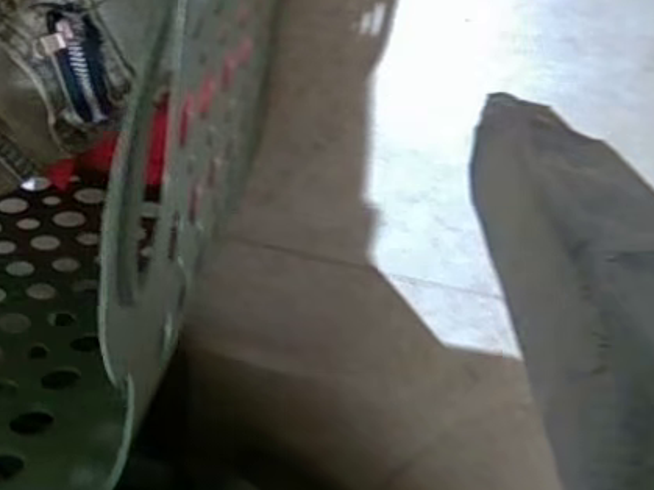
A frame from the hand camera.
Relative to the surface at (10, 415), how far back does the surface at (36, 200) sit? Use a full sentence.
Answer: The depth gap between the surface at (10, 415) and the farther surface at (36, 200) is 16.2 cm.
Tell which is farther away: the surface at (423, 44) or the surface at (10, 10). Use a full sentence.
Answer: From the camera's viewpoint, the farther of the surface at (423, 44) and the surface at (10, 10) is the surface at (423, 44).
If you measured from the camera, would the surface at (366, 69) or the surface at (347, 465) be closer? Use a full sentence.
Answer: Of the surface at (347, 465) and the surface at (366, 69), the one nearer the lens is the surface at (366, 69).
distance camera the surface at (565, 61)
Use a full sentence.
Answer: The distance between the lens and the surface at (565, 61) is 57.2 cm.
